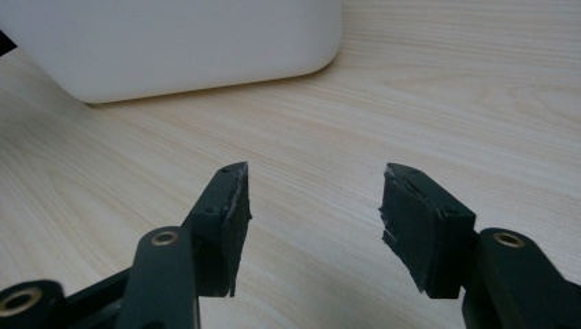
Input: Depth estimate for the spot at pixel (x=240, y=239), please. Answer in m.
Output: 0.086m
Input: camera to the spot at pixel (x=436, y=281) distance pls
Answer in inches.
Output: 2.8in
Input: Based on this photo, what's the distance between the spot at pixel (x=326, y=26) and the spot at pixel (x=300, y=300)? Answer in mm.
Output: 167mm
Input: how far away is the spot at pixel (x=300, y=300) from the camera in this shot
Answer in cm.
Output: 13.2cm
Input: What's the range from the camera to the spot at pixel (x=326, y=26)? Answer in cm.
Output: 19.8cm
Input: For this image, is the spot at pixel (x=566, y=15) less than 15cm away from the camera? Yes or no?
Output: No
